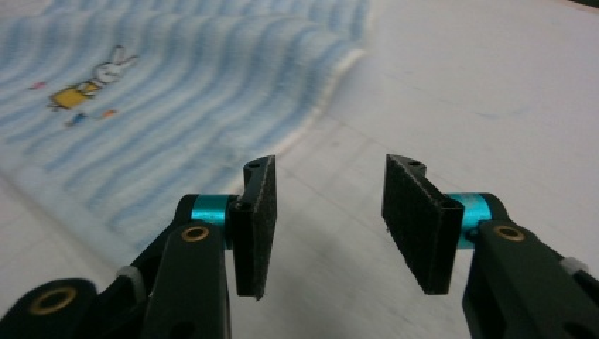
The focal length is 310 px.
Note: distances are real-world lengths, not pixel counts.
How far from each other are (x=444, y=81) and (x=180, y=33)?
200mm

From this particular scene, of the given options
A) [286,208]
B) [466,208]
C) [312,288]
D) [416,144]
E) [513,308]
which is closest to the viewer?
[513,308]

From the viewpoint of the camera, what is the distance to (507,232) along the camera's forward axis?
0.222 feet

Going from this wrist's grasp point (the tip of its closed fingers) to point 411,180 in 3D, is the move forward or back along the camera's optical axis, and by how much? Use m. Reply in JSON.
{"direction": "back", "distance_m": 0.030}

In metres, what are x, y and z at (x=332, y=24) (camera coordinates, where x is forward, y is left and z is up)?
(0.251, -0.028, 0.118)

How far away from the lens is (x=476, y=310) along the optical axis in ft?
0.22

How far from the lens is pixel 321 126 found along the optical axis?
179 mm

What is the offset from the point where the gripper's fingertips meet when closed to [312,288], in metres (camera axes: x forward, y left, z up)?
(0.010, 0.003, -0.041)

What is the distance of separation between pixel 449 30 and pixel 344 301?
0.24 metres

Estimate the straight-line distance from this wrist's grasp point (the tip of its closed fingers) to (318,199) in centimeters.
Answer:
3.6

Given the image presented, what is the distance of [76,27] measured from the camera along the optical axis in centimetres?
24.2

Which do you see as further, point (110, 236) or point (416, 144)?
point (416, 144)

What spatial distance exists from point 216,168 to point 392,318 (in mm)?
105

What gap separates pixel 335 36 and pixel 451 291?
19.6 centimetres

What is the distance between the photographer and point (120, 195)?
147mm

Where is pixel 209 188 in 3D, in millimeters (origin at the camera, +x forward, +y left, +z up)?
(151, 44, -10)

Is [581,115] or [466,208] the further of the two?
[581,115]

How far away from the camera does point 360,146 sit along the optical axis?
170 millimetres

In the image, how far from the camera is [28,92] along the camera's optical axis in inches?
7.59

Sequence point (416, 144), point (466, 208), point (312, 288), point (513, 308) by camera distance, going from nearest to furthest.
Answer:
point (513, 308)
point (466, 208)
point (312, 288)
point (416, 144)

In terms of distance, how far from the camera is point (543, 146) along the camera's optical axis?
173 millimetres

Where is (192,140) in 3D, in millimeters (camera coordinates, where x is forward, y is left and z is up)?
(170, 59, 16)

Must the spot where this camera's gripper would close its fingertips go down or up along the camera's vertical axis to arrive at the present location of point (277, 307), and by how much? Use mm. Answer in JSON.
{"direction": "down", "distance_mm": 47}

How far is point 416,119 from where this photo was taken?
0.18 meters

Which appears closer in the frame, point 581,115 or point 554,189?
point 554,189

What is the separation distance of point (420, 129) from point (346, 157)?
0.166 feet

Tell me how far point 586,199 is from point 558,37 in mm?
168
